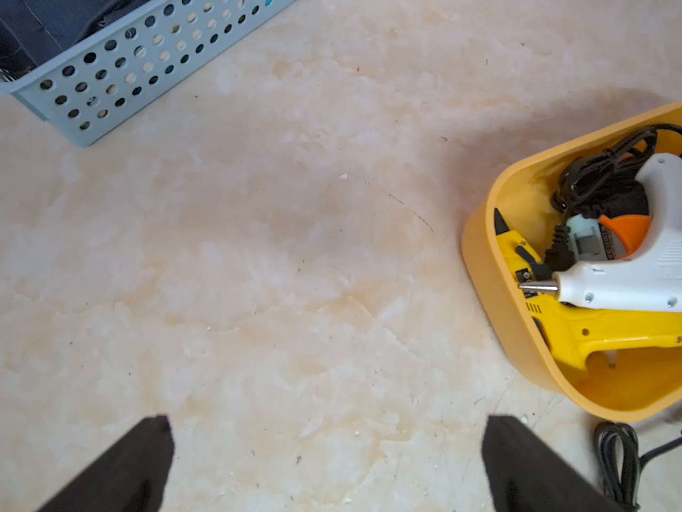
Query: Is the white glue gun at (651, 280) left or right of the robot hand? Return JSON.
Result: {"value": "right"}
Query: Is the yellow glue gun at (579, 332) left or right of the robot hand? Return JSON.
Result: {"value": "right"}
Query: How far in front of the tool tip does the yellow glue gun at (579, 332) sit along the tool axis, ignoring sideways offset? (Unit: inches) Return JSON.
Result: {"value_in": 5.0}
Query: With 2.5 inches more along my pointing direction, would I still be short of the white glue gun at (651, 280)? Return JSON.
Result: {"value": true}
